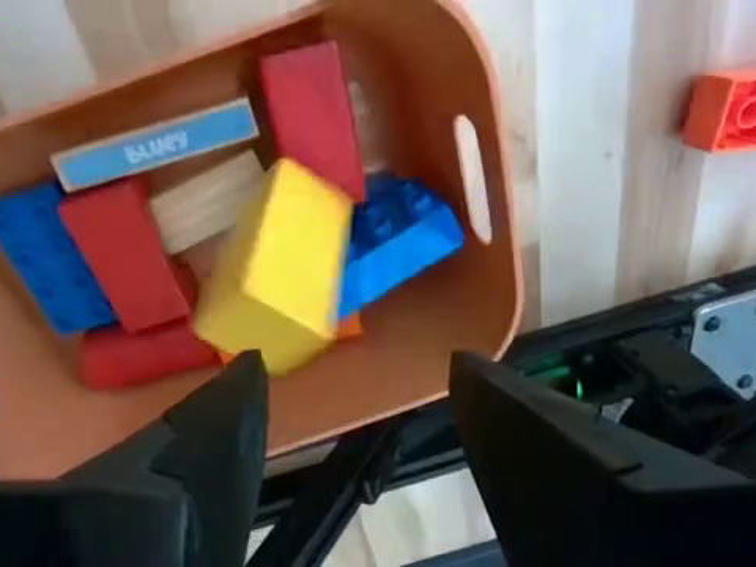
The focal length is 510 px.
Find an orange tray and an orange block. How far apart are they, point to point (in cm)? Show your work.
Orange tray: at (429, 71), depth ≈ 17.4 cm
Orange block: at (753, 103), depth ≈ 22.6 cm
Gap across the image ≈ 15.6 cm
Depth gap = 22.6 - 17.4 = 5.2 cm
Straight-line distance = √(gap across the image² + depth gap²) = √(15.6² + 5.2²) = 16.4 cm
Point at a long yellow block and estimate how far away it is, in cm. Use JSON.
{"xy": [277, 270], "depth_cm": 16.2}
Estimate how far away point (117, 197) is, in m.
0.187
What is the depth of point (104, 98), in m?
0.190
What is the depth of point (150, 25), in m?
0.192
